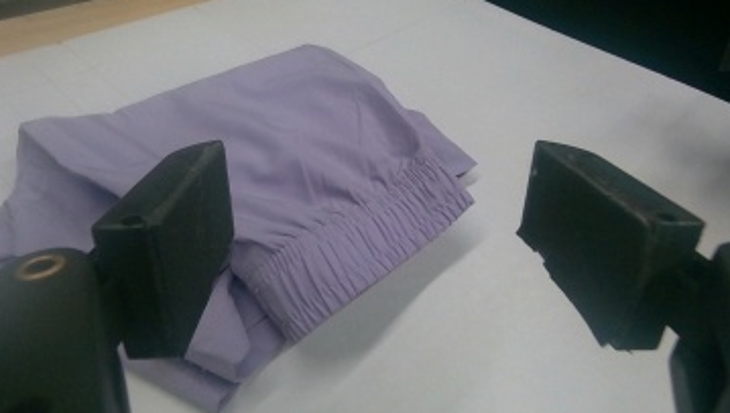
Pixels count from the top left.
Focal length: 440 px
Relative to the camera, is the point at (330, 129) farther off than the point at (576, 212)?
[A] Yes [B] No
A
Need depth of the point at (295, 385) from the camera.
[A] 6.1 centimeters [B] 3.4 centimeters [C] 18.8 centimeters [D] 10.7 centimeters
C
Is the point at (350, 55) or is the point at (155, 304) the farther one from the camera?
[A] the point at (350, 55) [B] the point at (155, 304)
A
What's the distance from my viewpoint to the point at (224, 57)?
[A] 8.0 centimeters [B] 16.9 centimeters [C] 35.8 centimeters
C
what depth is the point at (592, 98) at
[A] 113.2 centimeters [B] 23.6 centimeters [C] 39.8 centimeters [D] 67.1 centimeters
C
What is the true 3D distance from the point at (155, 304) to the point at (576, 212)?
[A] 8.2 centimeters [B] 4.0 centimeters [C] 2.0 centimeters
A
